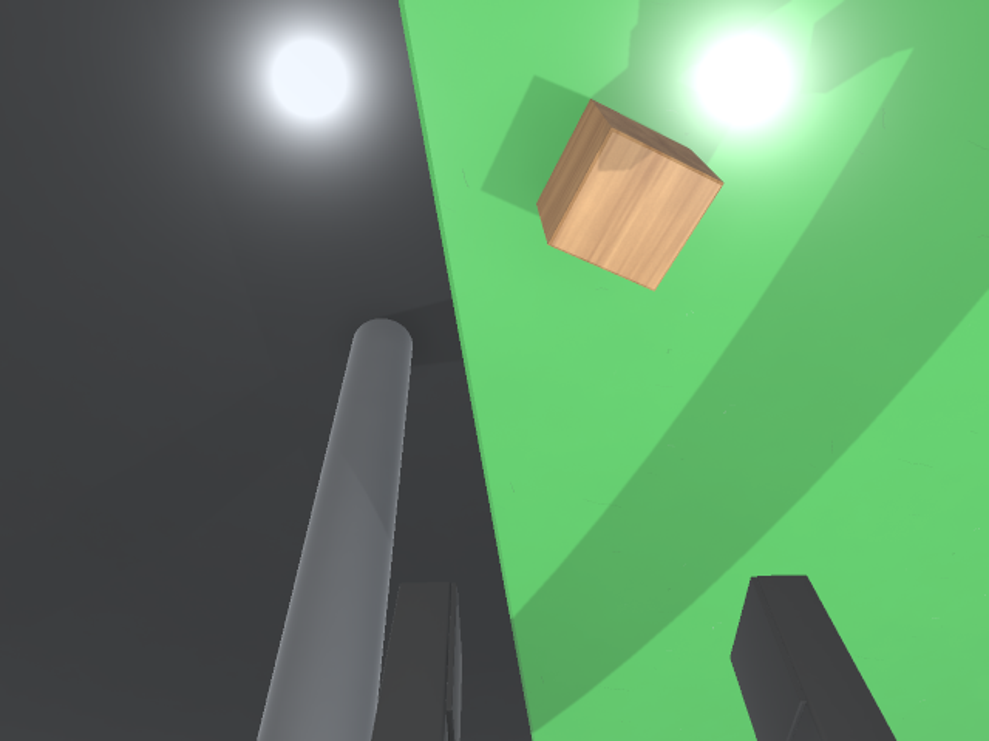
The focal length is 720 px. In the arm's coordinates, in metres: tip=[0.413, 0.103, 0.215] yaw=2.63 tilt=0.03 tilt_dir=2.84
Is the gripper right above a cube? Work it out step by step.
Cube: at (625, 196)
Going straight down, the gripper lands at: (517, 220)
Error right in the image ≈ 0.033 m
Error up in the image ≈ 0.024 m
Image right, in the arm's axes = (cos(yaw), sin(yaw)) = (cos(2.63), sin(2.63)) = (-0.872, 0.490)
Image up, in the arm's axes = (-sin(yaw), cos(yaw)) = (-0.490, -0.872)
Move = error right × image right + error up × image up = 0.033 × (-0.872, 0.490) + 0.024 × (-0.490, -0.872) = (-0.041, -0.005) m
Target = tip + move = (0.413, 0.103) + (-0.041, -0.005) = (0.372, 0.098) m
Length of the move = √((-0.041)² + (-0.005)²) = 0.041 m
Lined up (within 0.02 m)? 0.041 ≥ 0.02, so no
